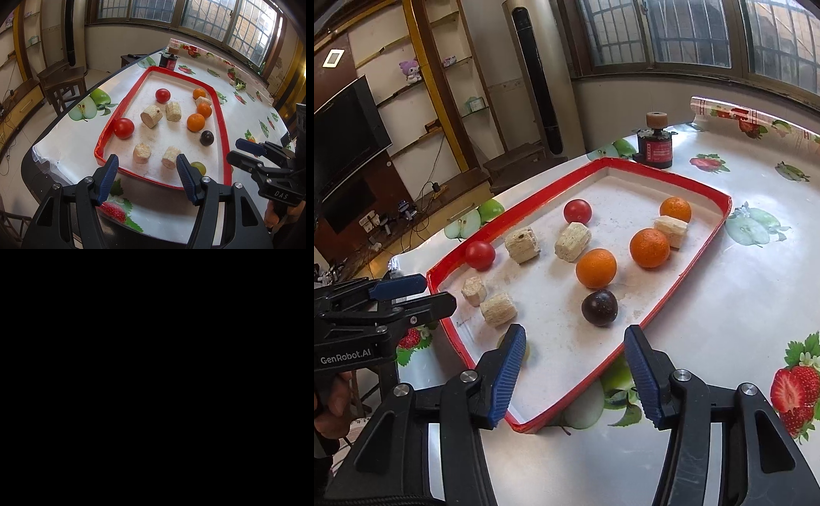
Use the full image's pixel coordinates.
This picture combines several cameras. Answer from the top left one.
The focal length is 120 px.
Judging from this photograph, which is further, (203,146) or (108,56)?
(108,56)

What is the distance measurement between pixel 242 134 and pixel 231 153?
201 mm

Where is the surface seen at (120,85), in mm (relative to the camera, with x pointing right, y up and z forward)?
(-63, 94, 260)

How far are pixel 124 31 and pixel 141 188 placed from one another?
1.714 m

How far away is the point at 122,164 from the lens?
159 mm

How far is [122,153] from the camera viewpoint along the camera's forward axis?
0.556ft

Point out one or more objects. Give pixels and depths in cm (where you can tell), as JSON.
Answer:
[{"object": "green grape", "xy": [200, 166]}, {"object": "red-rimmed tray", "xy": [222, 122], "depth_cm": 22.0}]

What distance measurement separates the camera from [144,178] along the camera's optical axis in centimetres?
12.5

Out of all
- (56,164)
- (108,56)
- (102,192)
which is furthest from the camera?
(108,56)

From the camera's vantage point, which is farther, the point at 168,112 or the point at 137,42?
the point at 137,42

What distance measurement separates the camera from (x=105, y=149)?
0.168m

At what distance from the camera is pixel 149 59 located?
37.4cm

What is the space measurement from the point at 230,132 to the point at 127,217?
11.13 inches

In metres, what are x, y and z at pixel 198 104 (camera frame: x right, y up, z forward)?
(0.123, 0.051, 0.261)

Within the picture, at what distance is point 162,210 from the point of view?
125 millimetres

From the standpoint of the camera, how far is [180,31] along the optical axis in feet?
3.213

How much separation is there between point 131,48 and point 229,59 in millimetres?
1254

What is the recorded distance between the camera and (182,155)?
0.111 metres
